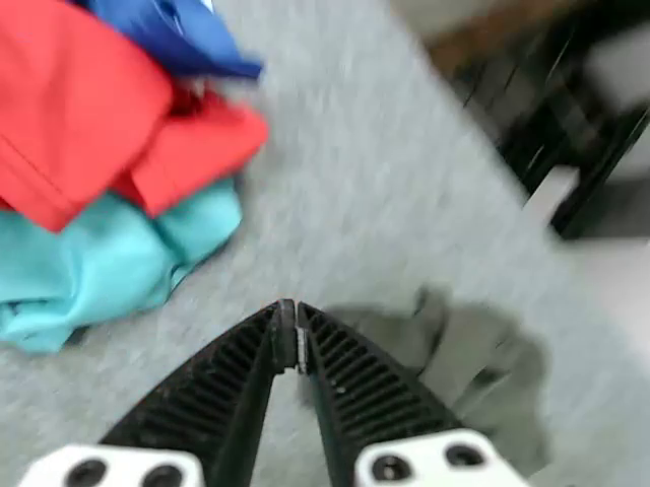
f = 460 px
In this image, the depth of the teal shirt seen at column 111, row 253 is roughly 26.7 cm.
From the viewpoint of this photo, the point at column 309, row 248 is 35.4 cm away.
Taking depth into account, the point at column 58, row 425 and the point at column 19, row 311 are 7.6 cm apart.
